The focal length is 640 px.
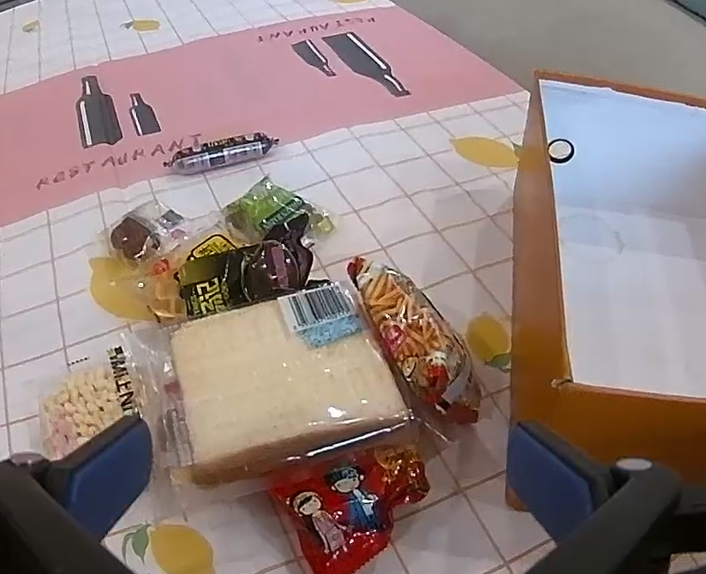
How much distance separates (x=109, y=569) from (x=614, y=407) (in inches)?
9.57

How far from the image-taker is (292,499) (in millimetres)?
318

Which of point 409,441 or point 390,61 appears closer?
point 409,441

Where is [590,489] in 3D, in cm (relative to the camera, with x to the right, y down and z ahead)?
(3.6, 3.1, 9.0)

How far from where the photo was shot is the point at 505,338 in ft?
1.398

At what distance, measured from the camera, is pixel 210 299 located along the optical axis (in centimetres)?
41.2

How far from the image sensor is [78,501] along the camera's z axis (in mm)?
93

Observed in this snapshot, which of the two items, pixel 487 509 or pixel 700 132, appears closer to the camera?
pixel 487 509

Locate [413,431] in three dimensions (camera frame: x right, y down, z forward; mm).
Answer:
(32, 77, 335)

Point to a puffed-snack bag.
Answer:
(85, 398)

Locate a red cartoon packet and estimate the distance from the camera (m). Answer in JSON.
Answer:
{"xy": [342, 510], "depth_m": 0.317}

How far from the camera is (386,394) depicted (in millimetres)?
334

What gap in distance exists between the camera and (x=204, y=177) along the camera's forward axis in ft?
1.830

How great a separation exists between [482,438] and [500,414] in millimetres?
22

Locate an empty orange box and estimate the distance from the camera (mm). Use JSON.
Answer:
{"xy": [685, 433], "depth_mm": 270}

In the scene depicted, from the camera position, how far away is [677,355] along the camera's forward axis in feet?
1.360

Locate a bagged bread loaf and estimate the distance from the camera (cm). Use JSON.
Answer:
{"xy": [282, 381], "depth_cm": 34.0}

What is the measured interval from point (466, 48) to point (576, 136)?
320 mm

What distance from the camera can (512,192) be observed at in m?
0.543

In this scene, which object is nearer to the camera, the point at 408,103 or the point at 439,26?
the point at 408,103

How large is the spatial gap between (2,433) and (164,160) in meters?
0.306

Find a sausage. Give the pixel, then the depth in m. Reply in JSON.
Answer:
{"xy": [226, 150], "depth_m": 0.559}

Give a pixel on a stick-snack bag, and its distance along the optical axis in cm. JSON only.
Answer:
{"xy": [415, 347], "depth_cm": 33.9}
